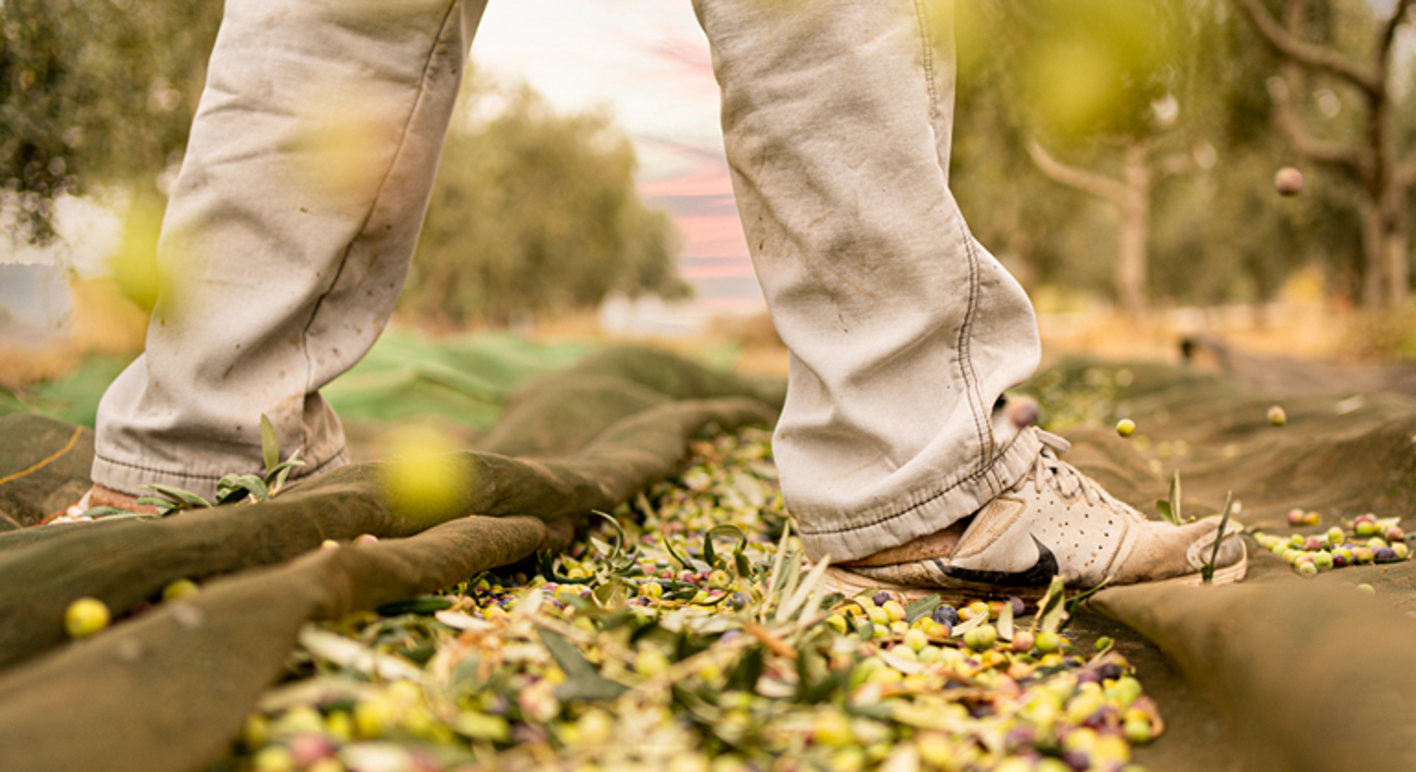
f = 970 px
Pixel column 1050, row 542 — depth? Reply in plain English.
The distance between the lens and pixel column 1050, row 542 is 65.7 cm.
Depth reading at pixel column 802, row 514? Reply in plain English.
The depth of pixel column 802, row 514 is 69.5 cm.
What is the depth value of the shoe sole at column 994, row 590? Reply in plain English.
The shoe sole at column 994, row 590 lies at roughly 66.7 cm from the camera.
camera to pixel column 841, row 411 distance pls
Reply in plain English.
The depth at pixel column 841, row 411 is 65.8 cm.
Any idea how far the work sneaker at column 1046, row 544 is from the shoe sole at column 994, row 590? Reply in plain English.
From the work sneaker at column 1046, row 544 to the shoe sole at column 994, row 590 it is 4.7 cm.
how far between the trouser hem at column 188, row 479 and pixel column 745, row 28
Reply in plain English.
Pixel column 745, row 28 lies at a distance from the trouser hem at column 188, row 479 of about 51.6 cm.
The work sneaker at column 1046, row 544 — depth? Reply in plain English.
The range from the camera to the work sneaker at column 1046, row 544 is 65.6 cm.
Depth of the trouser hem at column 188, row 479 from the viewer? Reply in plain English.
From where the picture was taken, the trouser hem at column 188, row 479 is about 71.3 cm away.
